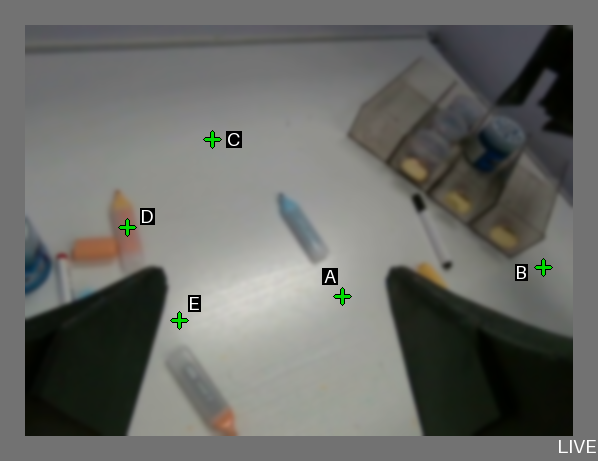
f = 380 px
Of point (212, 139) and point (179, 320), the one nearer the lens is point (179, 320).
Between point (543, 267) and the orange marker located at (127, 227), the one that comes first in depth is the orange marker located at (127, 227).
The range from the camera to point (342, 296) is 453 millimeters.
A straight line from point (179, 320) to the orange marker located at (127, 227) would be 118 millimeters long.
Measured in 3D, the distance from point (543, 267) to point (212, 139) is 533 millimeters.
